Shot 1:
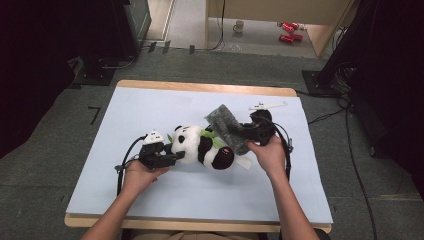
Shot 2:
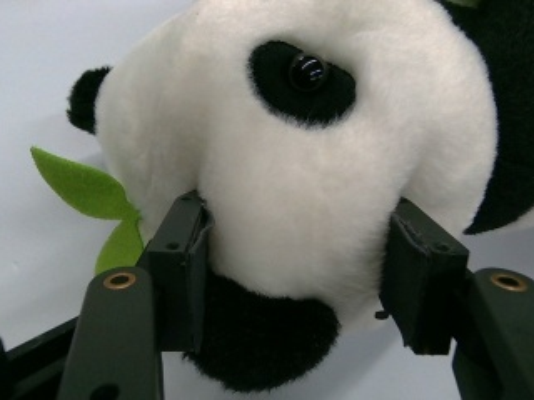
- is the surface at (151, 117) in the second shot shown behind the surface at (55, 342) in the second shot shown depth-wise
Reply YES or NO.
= YES
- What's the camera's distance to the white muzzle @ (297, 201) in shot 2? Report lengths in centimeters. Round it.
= 8
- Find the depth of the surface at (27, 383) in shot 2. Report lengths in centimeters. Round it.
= 6
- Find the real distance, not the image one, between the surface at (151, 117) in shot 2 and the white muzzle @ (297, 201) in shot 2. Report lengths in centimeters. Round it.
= 4
